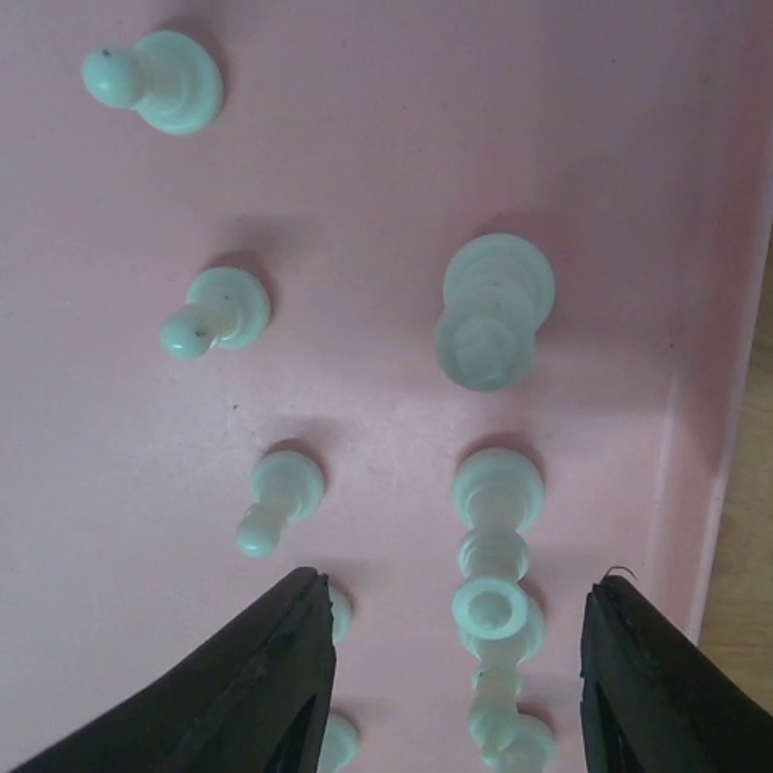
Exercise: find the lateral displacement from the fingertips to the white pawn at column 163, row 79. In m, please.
Left 0.047 m
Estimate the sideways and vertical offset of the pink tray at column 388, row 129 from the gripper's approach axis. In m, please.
Left 0.014 m; up 0.065 m
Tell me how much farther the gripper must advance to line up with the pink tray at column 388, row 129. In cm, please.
4.6 cm
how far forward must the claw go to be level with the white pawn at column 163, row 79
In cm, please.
3.6 cm
